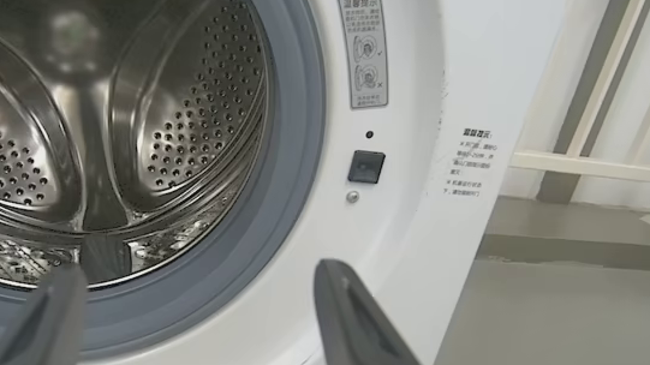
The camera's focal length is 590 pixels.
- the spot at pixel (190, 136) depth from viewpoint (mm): 723
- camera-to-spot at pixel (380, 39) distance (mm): 377
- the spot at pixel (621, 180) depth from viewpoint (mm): 1945
